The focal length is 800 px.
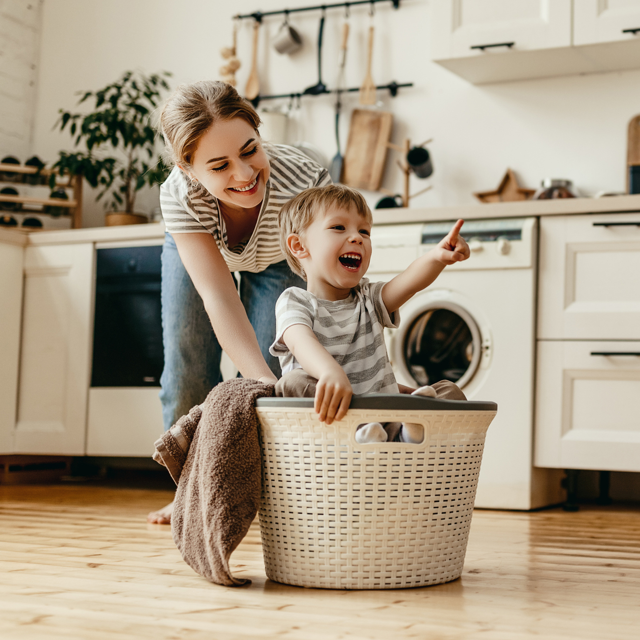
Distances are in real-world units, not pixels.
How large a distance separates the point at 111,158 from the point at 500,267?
1570 millimetres

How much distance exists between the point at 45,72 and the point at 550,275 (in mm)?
2354

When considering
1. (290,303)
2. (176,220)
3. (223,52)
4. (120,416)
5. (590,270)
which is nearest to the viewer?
(290,303)

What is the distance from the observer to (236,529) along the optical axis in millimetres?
1036

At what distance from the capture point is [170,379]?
1.70 m

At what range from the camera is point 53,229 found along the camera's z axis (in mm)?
3162

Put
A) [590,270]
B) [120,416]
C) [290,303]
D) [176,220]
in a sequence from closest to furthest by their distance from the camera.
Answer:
[290,303] → [176,220] → [590,270] → [120,416]

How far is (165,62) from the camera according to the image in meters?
3.18

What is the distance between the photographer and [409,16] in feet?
9.28

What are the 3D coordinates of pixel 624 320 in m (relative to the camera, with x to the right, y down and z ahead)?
(0.76, 0.00, 2.01)

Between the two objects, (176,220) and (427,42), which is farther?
(427,42)

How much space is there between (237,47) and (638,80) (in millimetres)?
1459

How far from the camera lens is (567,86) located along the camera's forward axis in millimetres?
2605

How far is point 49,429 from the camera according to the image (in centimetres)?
260

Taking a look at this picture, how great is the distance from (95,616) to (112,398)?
166 centimetres

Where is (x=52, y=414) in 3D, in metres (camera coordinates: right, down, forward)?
(-0.87, 0.31, 2.60)

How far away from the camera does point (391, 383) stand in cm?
119

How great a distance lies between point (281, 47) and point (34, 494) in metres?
1.78

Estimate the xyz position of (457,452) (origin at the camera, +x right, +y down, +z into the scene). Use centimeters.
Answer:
(18, 18, 107)

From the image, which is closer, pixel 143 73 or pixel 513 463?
pixel 513 463

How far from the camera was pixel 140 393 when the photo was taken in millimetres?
2500

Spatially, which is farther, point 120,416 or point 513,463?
point 120,416

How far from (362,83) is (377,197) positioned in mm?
415
